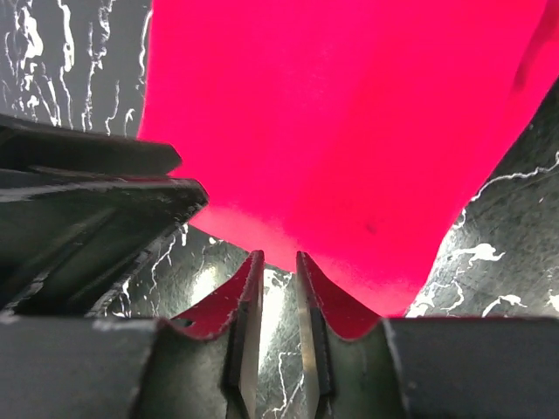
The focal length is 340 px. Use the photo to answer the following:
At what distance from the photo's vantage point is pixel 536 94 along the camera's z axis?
148mm

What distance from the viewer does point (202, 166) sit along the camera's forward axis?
0.754 ft

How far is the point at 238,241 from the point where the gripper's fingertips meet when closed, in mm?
95

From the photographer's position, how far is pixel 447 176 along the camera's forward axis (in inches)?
6.56

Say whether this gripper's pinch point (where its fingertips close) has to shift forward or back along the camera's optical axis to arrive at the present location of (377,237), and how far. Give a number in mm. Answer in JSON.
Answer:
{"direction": "forward", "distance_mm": 41}

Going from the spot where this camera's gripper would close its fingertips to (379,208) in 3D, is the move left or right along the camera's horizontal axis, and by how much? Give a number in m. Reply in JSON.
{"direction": "right", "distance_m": 0.054}

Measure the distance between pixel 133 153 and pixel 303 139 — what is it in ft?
0.305

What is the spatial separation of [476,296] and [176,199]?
0.169 meters

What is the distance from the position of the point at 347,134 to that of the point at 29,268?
150 mm

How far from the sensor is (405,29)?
0.157m

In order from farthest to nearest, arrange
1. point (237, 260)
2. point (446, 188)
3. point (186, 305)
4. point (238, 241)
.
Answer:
point (186, 305)
point (237, 260)
point (238, 241)
point (446, 188)

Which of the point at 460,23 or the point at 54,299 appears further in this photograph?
the point at 460,23

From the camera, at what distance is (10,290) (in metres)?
0.106

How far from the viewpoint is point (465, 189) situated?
170mm

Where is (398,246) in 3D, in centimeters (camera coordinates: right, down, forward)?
(6.3, 1.8, 18.5)

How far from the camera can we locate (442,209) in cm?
17.2

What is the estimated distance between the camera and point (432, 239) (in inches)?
7.05

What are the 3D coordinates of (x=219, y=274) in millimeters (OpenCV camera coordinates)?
(-53, 52, 288)

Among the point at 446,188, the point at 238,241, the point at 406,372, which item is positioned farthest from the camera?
the point at 238,241

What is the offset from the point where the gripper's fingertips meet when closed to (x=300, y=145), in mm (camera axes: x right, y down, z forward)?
(12, -59, 51)

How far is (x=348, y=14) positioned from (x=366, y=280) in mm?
142

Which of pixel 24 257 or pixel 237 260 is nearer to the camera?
pixel 24 257

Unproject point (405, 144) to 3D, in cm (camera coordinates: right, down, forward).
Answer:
(6.1, -3.4, 17.0)

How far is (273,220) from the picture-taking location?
0.220 meters

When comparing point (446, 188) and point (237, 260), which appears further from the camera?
point (237, 260)

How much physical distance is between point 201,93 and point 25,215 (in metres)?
0.140

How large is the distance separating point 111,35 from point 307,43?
6.91 inches
